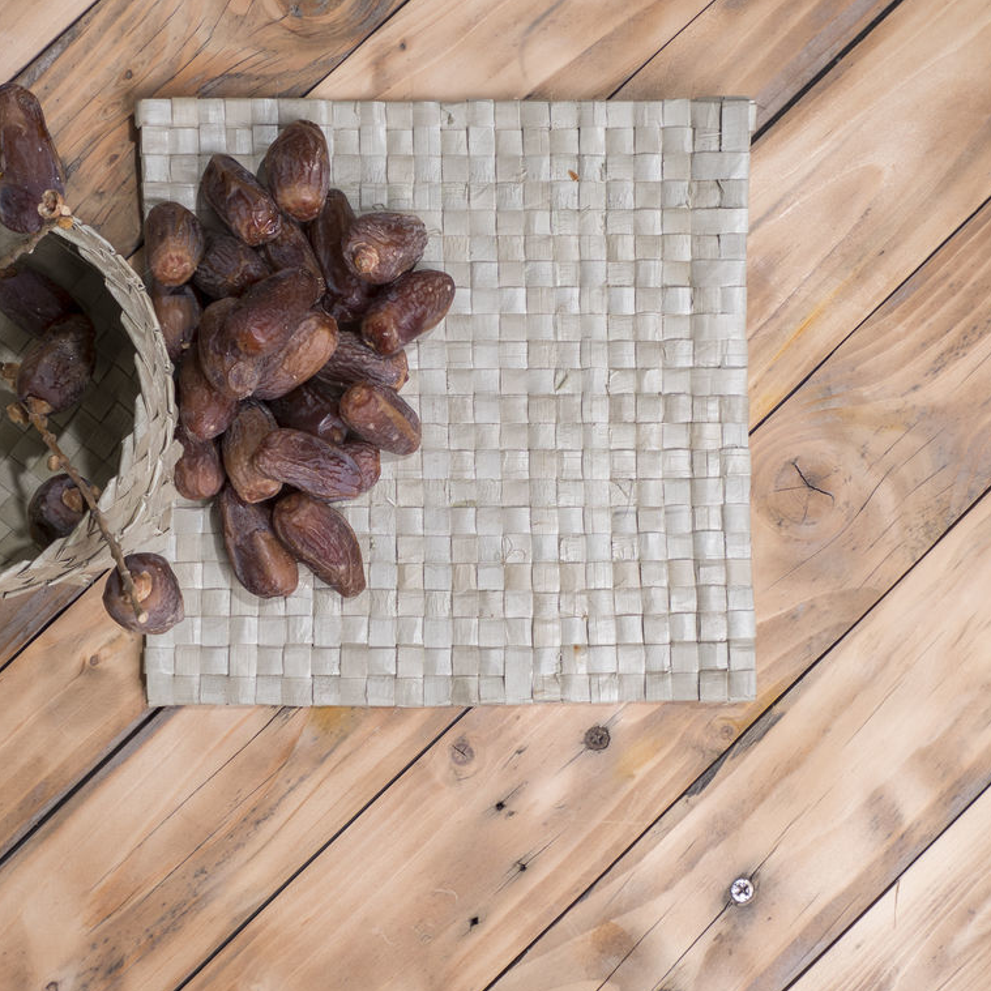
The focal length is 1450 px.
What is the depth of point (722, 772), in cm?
44.7
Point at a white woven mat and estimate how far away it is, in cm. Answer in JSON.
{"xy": [519, 417], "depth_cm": 43.1}
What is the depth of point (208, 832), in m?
0.440
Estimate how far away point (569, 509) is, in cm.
43.2
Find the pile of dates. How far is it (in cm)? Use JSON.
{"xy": [287, 354], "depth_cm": 38.8}
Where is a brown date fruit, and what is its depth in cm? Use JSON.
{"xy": [20, 157], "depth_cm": 36.8}
